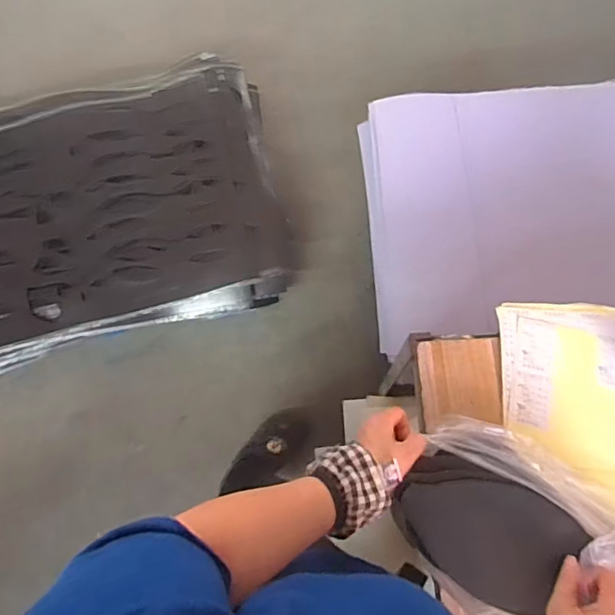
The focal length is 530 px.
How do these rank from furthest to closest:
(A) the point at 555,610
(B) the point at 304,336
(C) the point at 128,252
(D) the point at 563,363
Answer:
1. (B) the point at 304,336
2. (C) the point at 128,252
3. (D) the point at 563,363
4. (A) the point at 555,610

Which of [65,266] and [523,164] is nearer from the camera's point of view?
[523,164]

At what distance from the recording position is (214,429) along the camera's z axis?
1.461 metres

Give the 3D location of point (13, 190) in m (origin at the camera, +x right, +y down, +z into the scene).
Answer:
(-0.713, -0.289, 1.321)

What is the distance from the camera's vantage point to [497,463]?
1.991 ft

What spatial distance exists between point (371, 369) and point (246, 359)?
33.5 centimetres

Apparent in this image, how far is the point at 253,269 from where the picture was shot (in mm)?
1267

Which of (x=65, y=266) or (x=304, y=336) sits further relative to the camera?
(x=304, y=336)

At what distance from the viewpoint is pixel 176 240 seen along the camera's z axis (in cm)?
127.5

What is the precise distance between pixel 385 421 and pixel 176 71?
1.192m

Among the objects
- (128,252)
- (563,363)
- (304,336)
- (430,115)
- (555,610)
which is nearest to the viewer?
(555,610)

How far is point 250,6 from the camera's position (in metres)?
1.659

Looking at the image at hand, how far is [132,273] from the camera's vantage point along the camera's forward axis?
1259 millimetres

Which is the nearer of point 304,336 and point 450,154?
point 450,154

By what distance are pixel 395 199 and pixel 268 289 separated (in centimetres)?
38.7

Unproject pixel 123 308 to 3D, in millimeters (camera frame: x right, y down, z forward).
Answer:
(-423, -1, 1255)

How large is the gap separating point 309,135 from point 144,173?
45.7 centimetres

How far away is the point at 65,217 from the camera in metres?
1.310

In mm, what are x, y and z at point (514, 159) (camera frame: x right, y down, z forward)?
(419, -300, 1036)

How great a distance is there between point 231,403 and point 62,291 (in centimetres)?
51.1

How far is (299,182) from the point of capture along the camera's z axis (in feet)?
4.820

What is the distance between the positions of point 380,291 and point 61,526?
1015 mm

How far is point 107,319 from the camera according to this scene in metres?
1.241
